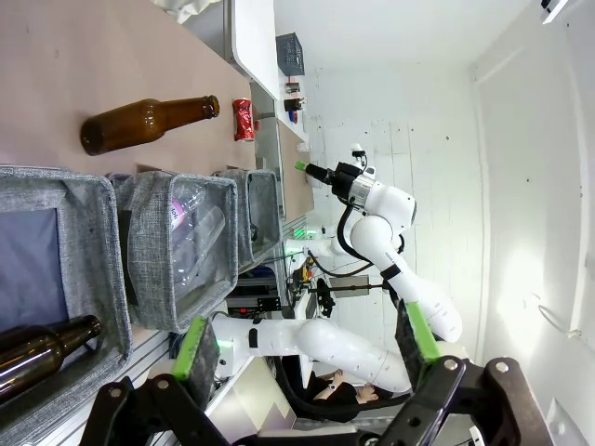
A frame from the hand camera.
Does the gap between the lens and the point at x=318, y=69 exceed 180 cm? Yes.
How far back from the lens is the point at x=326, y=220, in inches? 139.1 in.
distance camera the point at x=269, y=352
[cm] 92.3 cm.
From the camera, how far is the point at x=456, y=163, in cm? 325.3 cm.
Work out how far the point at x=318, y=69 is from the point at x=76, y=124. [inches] 139.4 in.
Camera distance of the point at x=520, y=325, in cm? 245.8 cm.
